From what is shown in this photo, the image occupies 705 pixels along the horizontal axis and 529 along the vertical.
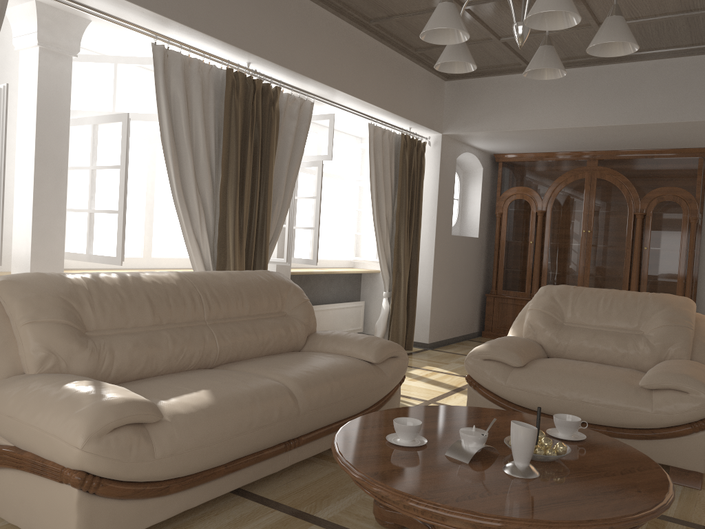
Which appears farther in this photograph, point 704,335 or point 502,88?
point 502,88

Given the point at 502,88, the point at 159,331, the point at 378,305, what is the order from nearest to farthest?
the point at 159,331 → the point at 502,88 → the point at 378,305

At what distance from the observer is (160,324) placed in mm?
2802

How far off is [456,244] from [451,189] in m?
0.66

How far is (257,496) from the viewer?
2602 mm

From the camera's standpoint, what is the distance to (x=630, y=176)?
680 centimetres

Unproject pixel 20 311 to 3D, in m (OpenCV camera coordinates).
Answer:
(-1.27, 0.18, 2.33)

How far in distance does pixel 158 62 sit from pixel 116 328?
178 centimetres

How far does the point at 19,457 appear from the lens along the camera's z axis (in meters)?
2.01

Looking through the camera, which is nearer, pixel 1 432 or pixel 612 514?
pixel 612 514

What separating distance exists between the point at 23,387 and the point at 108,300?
586 millimetres

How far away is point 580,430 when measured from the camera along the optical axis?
2.50m

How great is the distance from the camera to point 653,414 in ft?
10.0

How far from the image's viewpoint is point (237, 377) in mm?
2683

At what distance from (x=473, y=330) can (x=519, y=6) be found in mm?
4145

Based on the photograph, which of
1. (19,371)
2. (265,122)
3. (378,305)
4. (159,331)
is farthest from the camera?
(378,305)

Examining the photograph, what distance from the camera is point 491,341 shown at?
3.67 meters

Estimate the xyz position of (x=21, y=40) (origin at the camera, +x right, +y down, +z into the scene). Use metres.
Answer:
(-1.86, -1.26, 3.43)

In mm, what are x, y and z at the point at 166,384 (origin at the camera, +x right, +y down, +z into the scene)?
(-757, 490, 2492)

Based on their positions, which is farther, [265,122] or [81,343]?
[265,122]

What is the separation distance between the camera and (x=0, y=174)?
10.1 ft

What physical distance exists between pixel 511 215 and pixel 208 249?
4588 mm

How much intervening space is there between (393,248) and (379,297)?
34.8 inches
